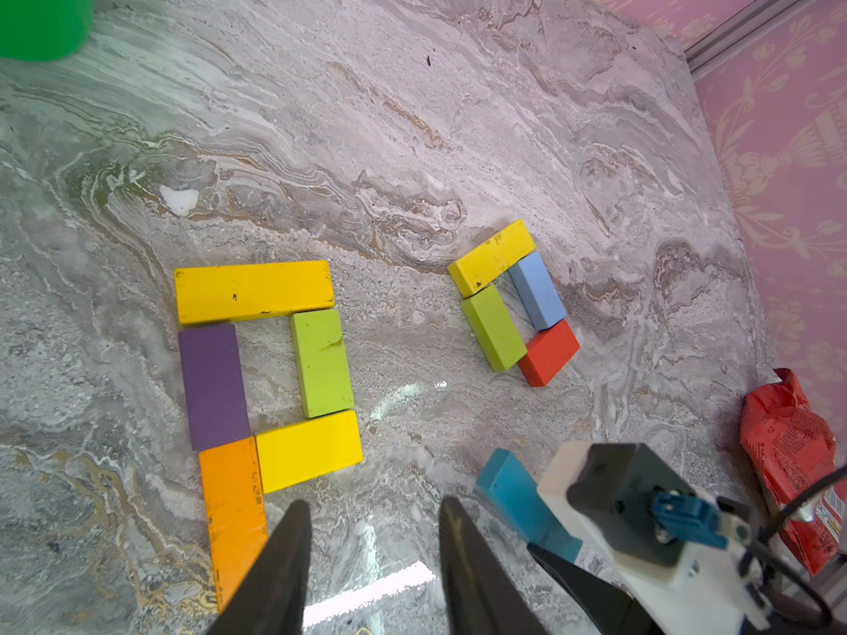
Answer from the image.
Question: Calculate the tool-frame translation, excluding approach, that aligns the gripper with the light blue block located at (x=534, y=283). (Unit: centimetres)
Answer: Right 13.8 centimetres, down 3.1 centimetres.

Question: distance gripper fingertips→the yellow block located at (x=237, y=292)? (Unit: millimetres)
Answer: 153 millimetres.

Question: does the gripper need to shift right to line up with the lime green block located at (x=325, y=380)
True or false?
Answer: False.

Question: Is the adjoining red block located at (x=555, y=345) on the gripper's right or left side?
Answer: Right.

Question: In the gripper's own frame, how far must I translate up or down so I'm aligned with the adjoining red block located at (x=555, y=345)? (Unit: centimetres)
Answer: Down 7.4 centimetres.

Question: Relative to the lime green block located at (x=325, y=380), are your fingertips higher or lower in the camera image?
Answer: Lower.

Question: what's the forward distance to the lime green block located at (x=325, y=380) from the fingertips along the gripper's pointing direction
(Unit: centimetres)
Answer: 11.7 centimetres.

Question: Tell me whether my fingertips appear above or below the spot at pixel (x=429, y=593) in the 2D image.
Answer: Above.

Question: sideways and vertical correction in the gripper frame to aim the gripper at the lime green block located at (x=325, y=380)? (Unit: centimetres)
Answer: Left 3.1 centimetres, down 4.6 centimetres.

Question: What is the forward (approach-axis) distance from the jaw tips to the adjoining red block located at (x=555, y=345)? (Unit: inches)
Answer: 7.9 inches.

